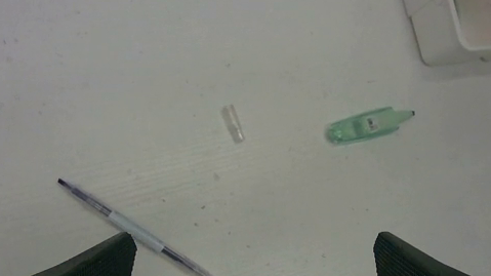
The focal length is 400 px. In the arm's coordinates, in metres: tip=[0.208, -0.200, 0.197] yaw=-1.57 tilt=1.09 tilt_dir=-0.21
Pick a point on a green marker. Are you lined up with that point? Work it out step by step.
Green marker: pixel (368, 126)
Spot straight below the gripper: (172, 269)
Gap right in the picture ≈ 0.185 m
Gap up in the picture ≈ 0.142 m
Picture right, in the arm's axes = (cos(yaw), sin(yaw)) = (cos(-1.57), sin(-1.57)) = (0.001, -1.000)
Picture up, in the arm's axes = (-sin(yaw), cos(yaw)) = (1.000, 0.001)
Move = gap right × picture right + gap up × picture up = 0.185 × (0.001, -1.000) + 0.142 × (1.000, 0.001) = (0.142, -0.185) m
Target = tip + move = (0.208, -0.200) + (0.142, -0.185) = (0.350, -0.385) m
Length of the move = √(0.142² + (-0.185)²) = 0.233 m
Lined up (within 0.02 m)? 0.233 ≥ 0.02, so no
